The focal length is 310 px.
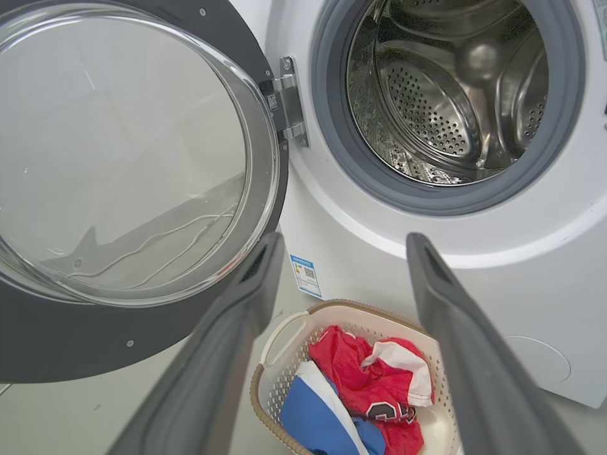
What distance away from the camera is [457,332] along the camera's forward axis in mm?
71

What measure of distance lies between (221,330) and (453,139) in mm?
796

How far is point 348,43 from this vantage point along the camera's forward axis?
44.0 cm

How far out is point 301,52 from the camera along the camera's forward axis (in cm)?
46.0

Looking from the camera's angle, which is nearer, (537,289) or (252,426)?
(537,289)

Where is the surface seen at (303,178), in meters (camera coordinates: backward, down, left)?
(-0.574, -0.090, -0.001)

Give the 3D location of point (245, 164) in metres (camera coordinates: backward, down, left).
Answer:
(-0.477, -0.094, 0.085)

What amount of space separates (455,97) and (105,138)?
680mm

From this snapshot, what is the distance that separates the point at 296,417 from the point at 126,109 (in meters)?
0.447

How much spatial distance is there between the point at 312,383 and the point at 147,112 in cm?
42.7

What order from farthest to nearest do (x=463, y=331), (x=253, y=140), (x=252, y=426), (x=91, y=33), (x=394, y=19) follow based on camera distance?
1. (x=394, y=19)
2. (x=252, y=426)
3. (x=253, y=140)
4. (x=91, y=33)
5. (x=463, y=331)

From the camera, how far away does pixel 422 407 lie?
499 millimetres

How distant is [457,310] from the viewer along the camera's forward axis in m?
0.074

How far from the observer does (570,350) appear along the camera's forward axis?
1.328 ft

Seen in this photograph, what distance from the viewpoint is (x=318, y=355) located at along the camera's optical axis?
20.65 inches

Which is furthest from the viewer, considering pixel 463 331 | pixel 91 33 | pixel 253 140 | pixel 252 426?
pixel 252 426

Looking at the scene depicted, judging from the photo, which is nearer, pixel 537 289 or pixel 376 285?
pixel 537 289

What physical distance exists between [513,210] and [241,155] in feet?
1.254

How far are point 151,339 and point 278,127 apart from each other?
34.2 cm

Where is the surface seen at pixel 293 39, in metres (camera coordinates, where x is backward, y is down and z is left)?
(-0.457, -0.277, 0.015)

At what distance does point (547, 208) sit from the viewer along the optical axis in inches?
13.62

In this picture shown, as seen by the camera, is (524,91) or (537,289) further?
(524,91)

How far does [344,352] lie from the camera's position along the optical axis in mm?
517
